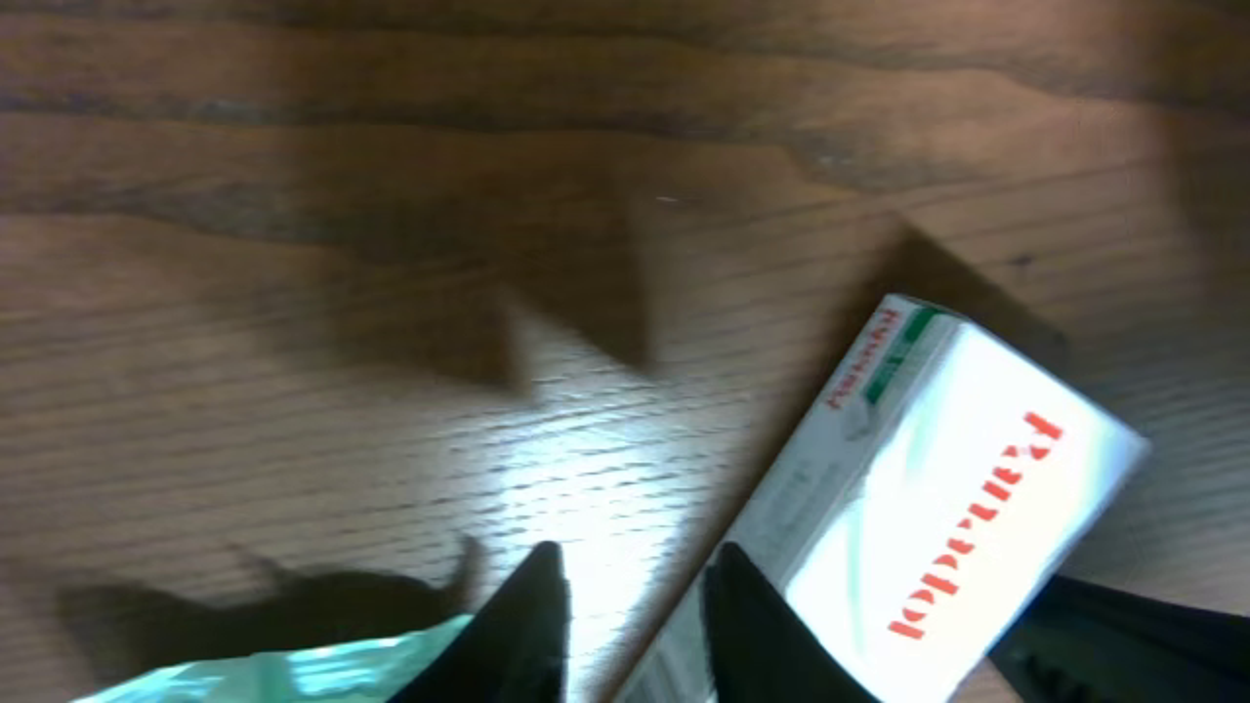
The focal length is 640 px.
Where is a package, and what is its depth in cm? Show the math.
Position in the image: (952, 467)
Opposite edges: (799, 423), (1039, 587)
Size in pixels = √((1039 - 799)² + (587 - 423)²) = 291 px
Physical size ≈ 5.5 cm
Distance from the camera = focal length × physical size / size in pixels = 640 × 5.5 / 291 = 12.1 cm
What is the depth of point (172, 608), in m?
0.122
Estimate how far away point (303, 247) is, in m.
0.107
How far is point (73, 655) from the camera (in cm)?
12.1
